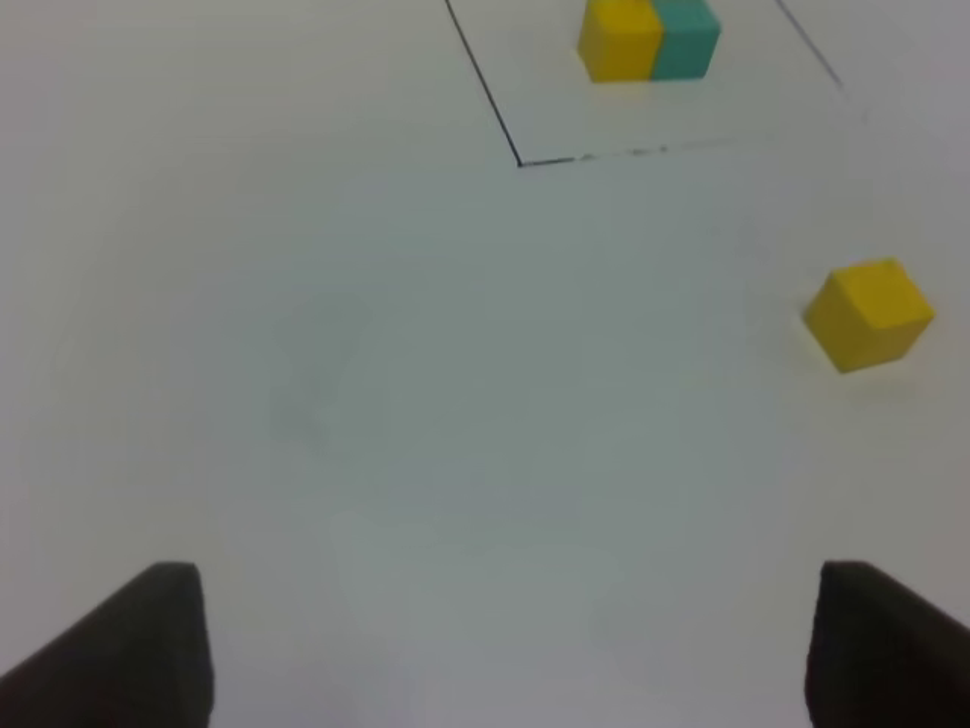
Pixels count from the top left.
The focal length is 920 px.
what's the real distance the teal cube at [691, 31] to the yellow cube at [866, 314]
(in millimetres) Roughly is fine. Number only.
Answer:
222
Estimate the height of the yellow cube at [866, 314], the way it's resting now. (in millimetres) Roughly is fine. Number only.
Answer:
39
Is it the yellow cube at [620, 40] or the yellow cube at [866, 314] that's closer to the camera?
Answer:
yellow cube at [866, 314]
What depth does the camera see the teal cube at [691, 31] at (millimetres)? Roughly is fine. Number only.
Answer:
557
